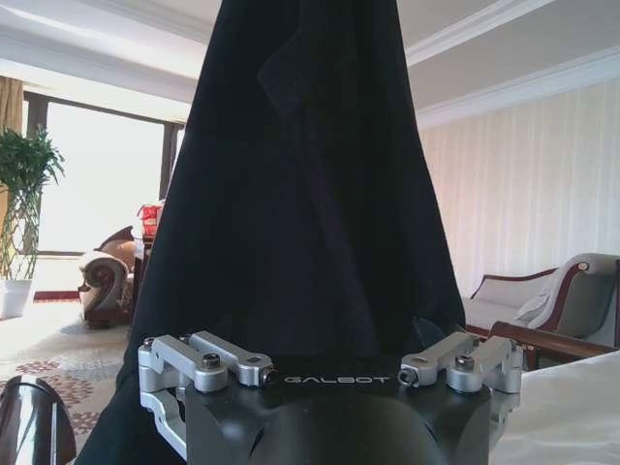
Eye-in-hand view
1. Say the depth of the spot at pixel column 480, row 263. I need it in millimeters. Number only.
3753
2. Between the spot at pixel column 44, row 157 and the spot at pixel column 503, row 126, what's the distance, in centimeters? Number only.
421.1
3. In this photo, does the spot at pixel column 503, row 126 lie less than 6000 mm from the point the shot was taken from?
yes
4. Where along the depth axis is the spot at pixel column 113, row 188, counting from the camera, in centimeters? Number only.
444.8
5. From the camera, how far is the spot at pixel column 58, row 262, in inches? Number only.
157.8
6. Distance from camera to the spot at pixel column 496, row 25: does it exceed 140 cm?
yes
